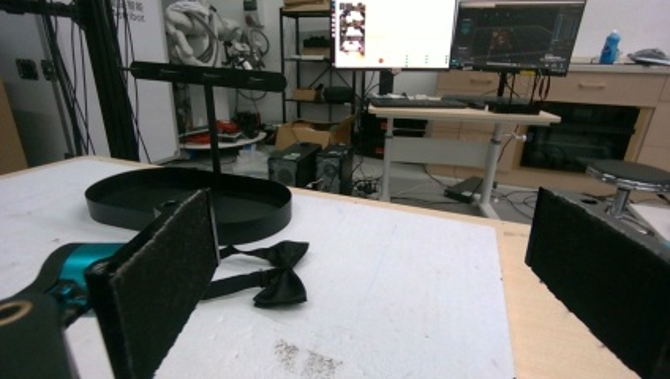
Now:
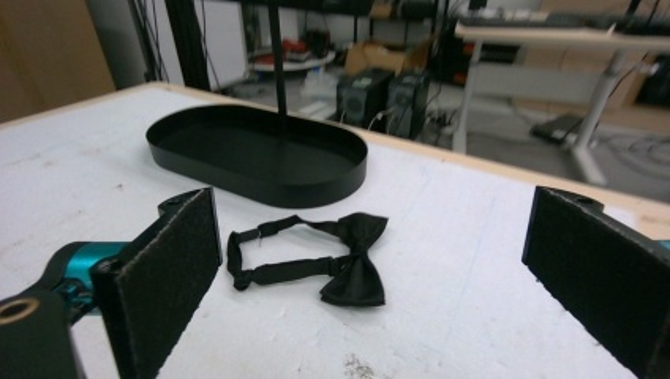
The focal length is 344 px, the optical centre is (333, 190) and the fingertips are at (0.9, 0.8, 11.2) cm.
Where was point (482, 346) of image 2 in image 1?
[383, 322]
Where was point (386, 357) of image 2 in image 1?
[309, 338]
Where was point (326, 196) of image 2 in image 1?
[257, 232]
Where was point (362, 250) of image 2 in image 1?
[288, 265]
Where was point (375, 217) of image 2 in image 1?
[298, 243]
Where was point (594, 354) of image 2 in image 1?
[463, 316]
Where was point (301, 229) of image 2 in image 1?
[236, 259]
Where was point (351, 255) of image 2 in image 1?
[278, 268]
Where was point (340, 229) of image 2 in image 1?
[269, 253]
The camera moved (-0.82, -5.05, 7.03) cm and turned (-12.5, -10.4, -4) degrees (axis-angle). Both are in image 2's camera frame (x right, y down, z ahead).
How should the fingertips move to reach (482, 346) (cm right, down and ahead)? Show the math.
In image 1: (383, 322)
Lens distortion: small
Corrected for the turn = (383, 322) rotated by (12.5, 10.4, 4) degrees = (438, 250)
Parallax in y = 250 - 346 = -96 px
Pixels from centre = 250 - 190 = 60 px
Depth = (focal length × move down - pixels from centre × move ahead) / parallax = (344 × (-5.05) - 60 × 7.03) / (-96) = (-1737.2 - 421.8) / (-96) = -2159 / (-96) = 22.5 cm
Right of the camera = (x - centre x) × depth / focal length = (482 - 333) × 22.5 / 344 = 9.7 cm
Down from the camera = (y - centre y) × depth / focal length = (346 - 190) × 22.5 / 344 = 10.2 cm
From the fingertips = (right, down, depth) - fingertips = (9.7, 10.2, 22.5) - (0.9, 0.8, 11.2) = (8.8, 9.4, 11.3) cm
If I closed now, would that point be between the fingertips? no
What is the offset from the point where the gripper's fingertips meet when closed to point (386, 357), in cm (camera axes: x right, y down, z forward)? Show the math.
In image 1: (309, 338)
Lens distortion: small
Corrected for the turn = (309, 338) rotated by (12.5, 10.4, 4) degrees = (364, 256)
Parallax in y = 256 - 357 = -101 px
Pixels from centre = 256 - 190 = 66 px
Depth = (focal length × move down - pixels from centre × move ahead) / parallax = (344 × (-5.05) - 66 × 7.03) / (-101) = (-1737.2 - 463.98) / (-101) = -2201.18 / (-101) = 21.8 cm
Right of the camera = (x - centre x) × depth / focal length = (386 - 333) × 21.8 / 344 = 3.4 cm
Down from the camera = (y - centre y) × depth / focal length = (357 - 190) × 21.8 / 344 = 10.6 cm
From the fingertips = (right, down, depth) - fingertips = (3.4, 10.6, 21.8) - (0.9, 0.8, 11.2) = (2.5, 9.8, 10.6) cm
If I closed now, would that point be between the fingertips? no
